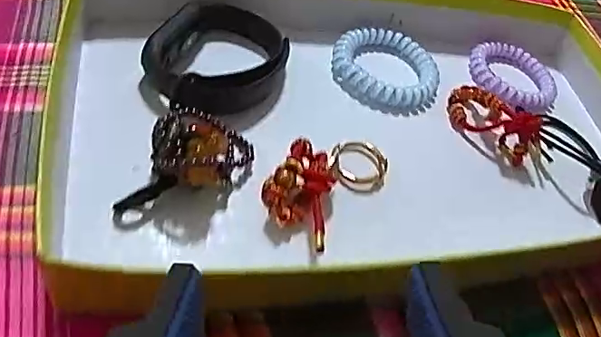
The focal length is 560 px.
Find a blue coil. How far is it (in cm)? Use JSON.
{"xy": [403, 101], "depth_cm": 24.8}
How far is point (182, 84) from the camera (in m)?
0.209
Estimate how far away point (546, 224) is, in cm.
22.8
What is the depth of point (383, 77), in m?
0.267
